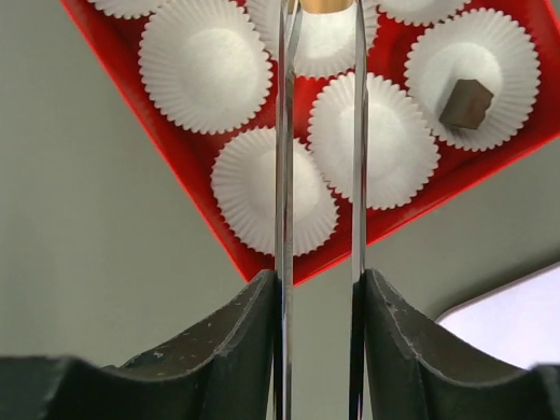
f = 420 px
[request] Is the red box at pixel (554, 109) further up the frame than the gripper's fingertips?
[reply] yes
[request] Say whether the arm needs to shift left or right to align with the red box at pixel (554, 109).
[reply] right
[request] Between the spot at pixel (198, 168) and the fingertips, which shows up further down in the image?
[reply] the fingertips
